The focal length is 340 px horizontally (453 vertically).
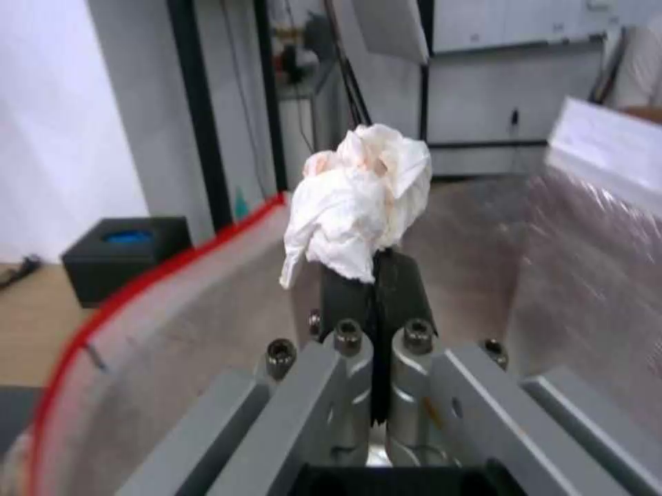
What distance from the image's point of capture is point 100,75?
24.15 inches

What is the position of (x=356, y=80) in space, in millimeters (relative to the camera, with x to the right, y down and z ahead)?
(192, -1011, 2721)

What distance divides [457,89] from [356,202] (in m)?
2.861

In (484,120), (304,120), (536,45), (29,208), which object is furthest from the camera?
(484,120)

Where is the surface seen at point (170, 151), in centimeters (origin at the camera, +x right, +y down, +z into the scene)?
(-38.5, -17.1, 79.5)

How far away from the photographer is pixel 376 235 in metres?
0.123

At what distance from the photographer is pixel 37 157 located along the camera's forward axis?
707mm

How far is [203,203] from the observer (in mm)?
936

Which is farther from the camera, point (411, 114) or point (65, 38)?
point (411, 114)

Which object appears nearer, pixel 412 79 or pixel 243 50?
pixel 243 50

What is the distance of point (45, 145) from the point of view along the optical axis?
0.691 metres

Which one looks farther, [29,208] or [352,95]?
[352,95]

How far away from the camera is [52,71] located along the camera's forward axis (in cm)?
62.3

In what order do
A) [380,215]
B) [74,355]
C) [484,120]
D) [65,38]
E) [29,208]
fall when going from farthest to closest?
[484,120], [29,208], [65,38], [74,355], [380,215]

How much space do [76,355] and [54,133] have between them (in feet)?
2.257

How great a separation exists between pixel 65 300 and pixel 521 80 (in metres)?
2.937

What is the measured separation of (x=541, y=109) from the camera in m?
2.639

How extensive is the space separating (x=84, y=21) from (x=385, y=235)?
0.699 meters

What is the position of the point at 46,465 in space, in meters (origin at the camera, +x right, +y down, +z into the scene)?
(-0.137, 0.078, 0.159)

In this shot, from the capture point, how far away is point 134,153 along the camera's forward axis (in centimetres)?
68.6

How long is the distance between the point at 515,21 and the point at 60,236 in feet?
8.557

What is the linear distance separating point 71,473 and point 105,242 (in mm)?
616

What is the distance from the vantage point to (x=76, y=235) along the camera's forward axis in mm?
781
